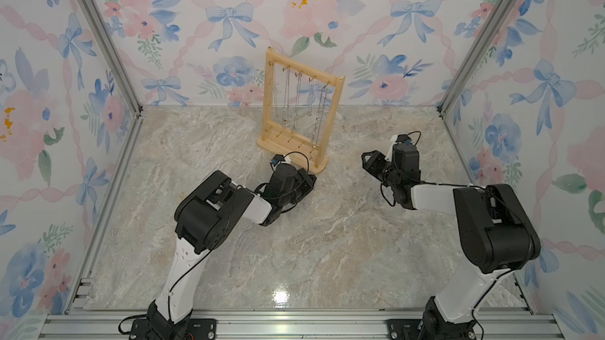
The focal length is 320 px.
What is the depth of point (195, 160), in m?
1.083
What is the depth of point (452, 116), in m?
1.227
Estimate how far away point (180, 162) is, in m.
1.080
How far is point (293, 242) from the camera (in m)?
0.905
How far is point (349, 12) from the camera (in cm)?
97.6
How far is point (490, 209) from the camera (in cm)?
56.3
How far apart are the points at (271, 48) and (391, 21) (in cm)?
42.0
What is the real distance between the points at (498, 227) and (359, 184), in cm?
51.8
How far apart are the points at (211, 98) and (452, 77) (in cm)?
89.2
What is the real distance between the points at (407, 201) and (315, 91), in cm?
59.0
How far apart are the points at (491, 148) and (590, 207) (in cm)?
34.1
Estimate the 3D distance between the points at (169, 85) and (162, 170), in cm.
33.4
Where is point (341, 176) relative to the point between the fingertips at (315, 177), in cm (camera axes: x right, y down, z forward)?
9.0, -0.2, 3.4
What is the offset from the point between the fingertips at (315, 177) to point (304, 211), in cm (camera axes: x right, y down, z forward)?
-3.8, 9.6, -4.2
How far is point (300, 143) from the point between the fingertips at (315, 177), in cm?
11.8
